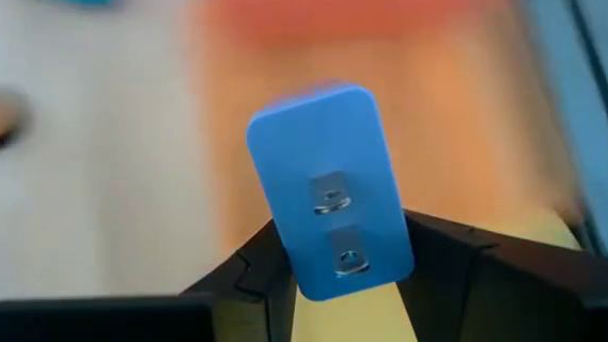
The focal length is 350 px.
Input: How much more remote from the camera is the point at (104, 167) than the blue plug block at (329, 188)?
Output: 18.3cm.
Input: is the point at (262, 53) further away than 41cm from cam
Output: No.
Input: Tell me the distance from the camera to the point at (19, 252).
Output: 24.1cm.
